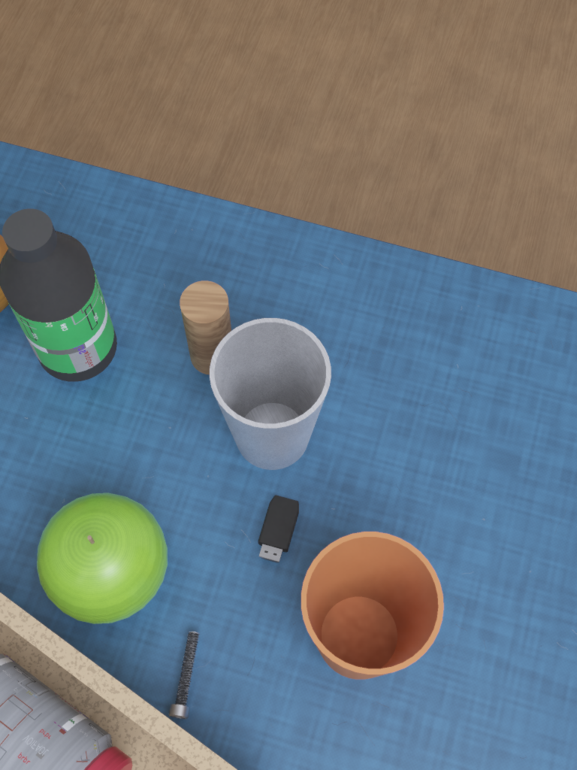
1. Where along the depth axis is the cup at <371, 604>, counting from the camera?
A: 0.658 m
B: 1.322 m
A: 0.658 m
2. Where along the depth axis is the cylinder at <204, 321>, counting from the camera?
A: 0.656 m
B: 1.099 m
A: 0.656 m
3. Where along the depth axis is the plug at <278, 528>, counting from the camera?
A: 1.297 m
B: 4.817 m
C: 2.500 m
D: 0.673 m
D: 0.673 m
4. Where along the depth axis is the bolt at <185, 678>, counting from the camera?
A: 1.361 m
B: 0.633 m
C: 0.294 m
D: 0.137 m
B: 0.633 m
